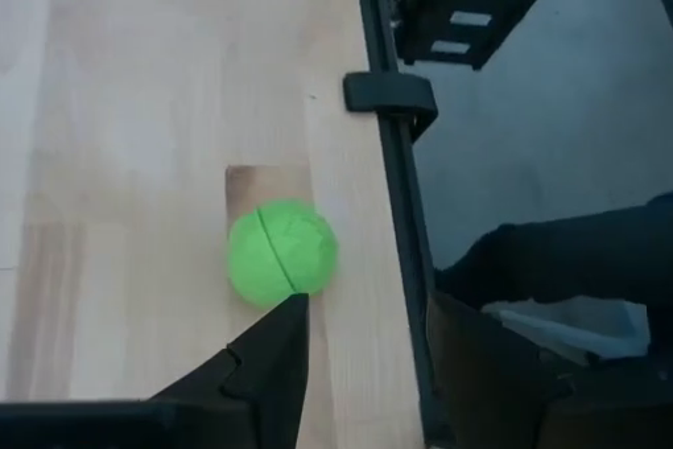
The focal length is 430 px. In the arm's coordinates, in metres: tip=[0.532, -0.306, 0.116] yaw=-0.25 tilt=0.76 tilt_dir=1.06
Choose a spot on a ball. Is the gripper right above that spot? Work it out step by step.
Ball: pixel (283, 251)
Going straight down, the gripper lands at: (302, 362)
Offset right in the image ≈ -0.017 m
Offset up in the image ≈ 0.041 m
Image right, in the arm's axes = (cos(yaw), sin(yaw)) = (cos(-0.25), sin(-0.25)) = (0.969, -0.247)
Image up, in the arm's axes = (-sin(yaw), cos(yaw)) = (0.247, 0.969)
Move = offset right * image right + offset up * image up = -0.017 * (0.969, -0.247) + 0.041 * (0.247, 0.969) = (-0.006, 0.044) m
Goal = tip + move = (0.532, -0.306) + (-0.006, 0.044) = (0.526, -0.262) m
Distance to move = sqrt((-0.006)^2 + 0.044^2) = 0.044 m
Lined up (within 0.02 m)? 0.044 >= 0.02, so no
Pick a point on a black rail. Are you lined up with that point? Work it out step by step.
Black rail: pixel (395, 194)
Going straight down, the gripper lands at: (302, 362)
Offset right in the image ≈ 0.052 m
Offset up in the image ≈ 0.096 m
Image right, in the arm's axes = (cos(yaw), sin(yaw)) = (cos(-0.25), sin(-0.25)) = (0.969, -0.247)
Image up, in the arm's axes = (-sin(yaw), cos(yaw)) = (0.247, 0.969)
Move = offset right * image right + offset up * image up = 0.052 * (0.969, -0.247) + 0.096 * (0.247, 0.969) = (0.074, 0.080) m
Goal = tip + move = (0.532, -0.306) + (0.074, 0.080) = (0.606, -0.226) m
Distance to move = sqrt(0.074^2 + 0.080^2) = 0.109 m
Lined up (within 0.02 m)? 0.109 >= 0.02, so no
